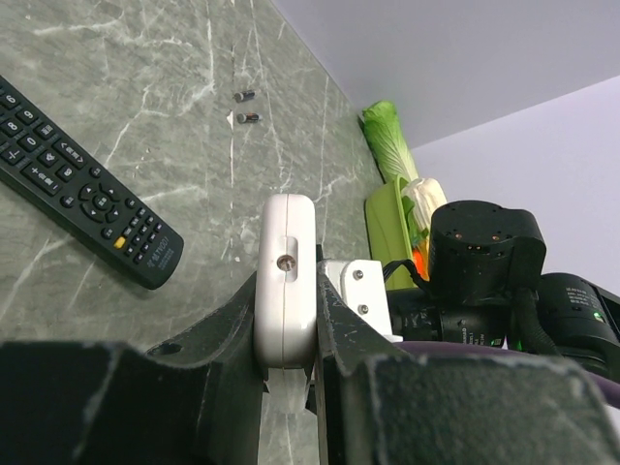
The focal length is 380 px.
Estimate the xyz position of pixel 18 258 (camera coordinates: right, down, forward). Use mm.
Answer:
(-163, 13, 210)

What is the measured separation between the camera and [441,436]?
1.19 inches

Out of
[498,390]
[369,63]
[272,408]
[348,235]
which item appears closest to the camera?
[498,390]

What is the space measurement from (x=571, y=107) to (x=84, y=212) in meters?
0.988

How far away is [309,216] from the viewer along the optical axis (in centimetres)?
11.3

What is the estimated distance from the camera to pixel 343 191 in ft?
2.173

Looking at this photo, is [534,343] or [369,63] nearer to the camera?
[534,343]

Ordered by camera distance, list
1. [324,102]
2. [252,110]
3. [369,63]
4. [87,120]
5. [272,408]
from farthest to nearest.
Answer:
[369,63] > [324,102] > [252,110] > [87,120] > [272,408]

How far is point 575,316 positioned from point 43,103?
0.380 metres

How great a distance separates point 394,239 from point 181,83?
43.1 cm

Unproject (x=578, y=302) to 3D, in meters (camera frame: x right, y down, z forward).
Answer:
(0.190, 0.048, 0.263)

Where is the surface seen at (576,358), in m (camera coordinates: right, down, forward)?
(0.171, 0.079, 0.238)

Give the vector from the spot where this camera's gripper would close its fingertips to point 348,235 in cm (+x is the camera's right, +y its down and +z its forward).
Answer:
(7.2, -1.6, 48.4)

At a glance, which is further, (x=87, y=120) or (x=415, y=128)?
(x=415, y=128)

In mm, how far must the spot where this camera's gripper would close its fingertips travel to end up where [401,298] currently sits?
161

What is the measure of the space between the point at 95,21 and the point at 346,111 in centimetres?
56.5

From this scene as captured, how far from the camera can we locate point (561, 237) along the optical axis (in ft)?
2.547

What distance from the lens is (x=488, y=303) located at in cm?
25.7

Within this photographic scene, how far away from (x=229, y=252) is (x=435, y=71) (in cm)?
65.2

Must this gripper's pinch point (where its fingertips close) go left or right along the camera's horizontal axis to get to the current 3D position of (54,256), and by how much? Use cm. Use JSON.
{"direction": "left", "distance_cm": 14.7}

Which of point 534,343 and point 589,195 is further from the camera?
point 589,195

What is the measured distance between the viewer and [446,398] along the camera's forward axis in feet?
0.105

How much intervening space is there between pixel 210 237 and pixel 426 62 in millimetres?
640

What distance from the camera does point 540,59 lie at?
0.771 metres

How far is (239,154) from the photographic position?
42.1cm

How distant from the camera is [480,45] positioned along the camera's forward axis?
733 mm

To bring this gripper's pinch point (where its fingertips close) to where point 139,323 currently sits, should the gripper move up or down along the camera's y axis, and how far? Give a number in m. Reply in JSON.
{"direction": "down", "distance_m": 0.044}
